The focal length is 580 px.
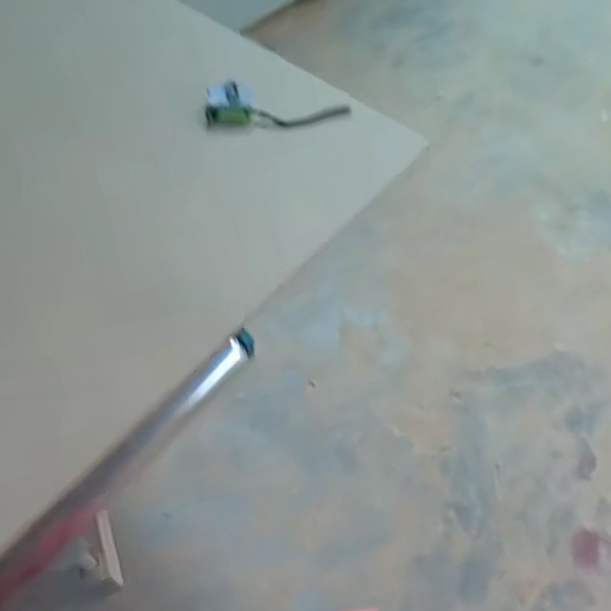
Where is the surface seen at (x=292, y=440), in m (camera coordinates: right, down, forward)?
(-0.033, 0.333, 1.420)

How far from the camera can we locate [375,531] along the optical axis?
4.319 ft

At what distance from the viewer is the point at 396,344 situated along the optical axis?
1.56 m

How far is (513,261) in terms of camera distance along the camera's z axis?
173.8 centimetres

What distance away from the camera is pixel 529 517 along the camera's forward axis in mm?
1360

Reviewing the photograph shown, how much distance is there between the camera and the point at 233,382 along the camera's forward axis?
4.851 ft

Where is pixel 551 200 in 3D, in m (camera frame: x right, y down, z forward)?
(0.836, -0.357, 1.963)

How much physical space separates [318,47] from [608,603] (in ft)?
7.98

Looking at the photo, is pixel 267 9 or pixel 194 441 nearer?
pixel 194 441

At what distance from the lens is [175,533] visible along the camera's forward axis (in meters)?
1.33

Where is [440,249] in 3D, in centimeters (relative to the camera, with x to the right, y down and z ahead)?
(42.7, -17.6, 182.2)

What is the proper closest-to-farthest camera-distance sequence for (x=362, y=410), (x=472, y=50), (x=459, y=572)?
(x=459, y=572) < (x=362, y=410) < (x=472, y=50)

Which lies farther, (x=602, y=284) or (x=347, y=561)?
(x=602, y=284)

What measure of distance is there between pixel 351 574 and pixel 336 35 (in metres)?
2.33

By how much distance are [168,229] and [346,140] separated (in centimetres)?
28.2

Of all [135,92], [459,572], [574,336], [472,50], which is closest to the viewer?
[135,92]

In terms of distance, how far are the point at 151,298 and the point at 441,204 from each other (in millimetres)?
1389

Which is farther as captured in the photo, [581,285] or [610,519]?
[581,285]

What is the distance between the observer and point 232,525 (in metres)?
1.36

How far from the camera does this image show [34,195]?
0.84 m

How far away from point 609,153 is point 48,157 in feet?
6.92

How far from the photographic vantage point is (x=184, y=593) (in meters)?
1.30

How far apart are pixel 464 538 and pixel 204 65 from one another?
3.704 feet
